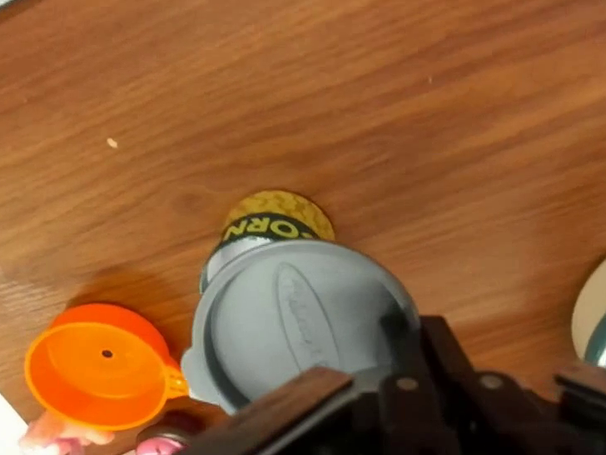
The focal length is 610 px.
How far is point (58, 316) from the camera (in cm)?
37.7
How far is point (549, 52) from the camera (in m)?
0.274
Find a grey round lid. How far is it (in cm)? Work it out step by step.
Pixel: (295, 304)
Edge pixels: (191, 345), (400, 283)
Apparent span = √((400 − 191)² + (345 − 283)²) = 218 px
Actual span ≈ 6.5 cm
Distance from the camera = focal length × actual span ÷ apparent span = 610 × 6.5 ÷ 218 = 18.2 cm
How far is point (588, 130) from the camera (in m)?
0.289
